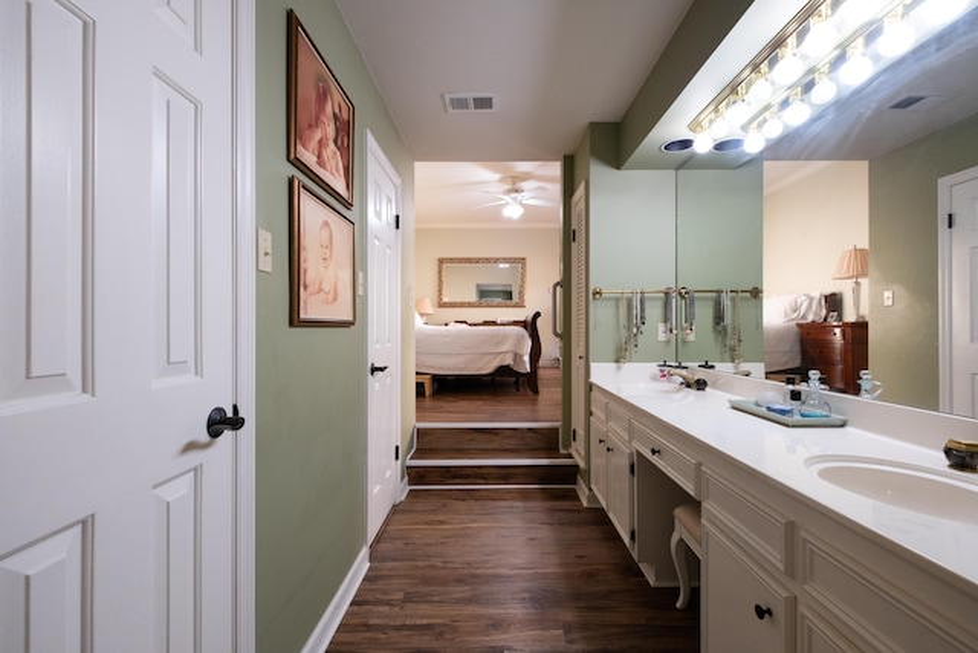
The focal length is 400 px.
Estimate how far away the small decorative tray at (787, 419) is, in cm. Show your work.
Opposite edges: (729, 405), (845, 425)
Actual size ≈ 37.7 cm
Size in pixels = √((845 - 729)² + (425 - 405)²) = 118 px
Depth = focal length · actual size / size in pixels = 400 · 37.7 / 118 = 127.8 cm
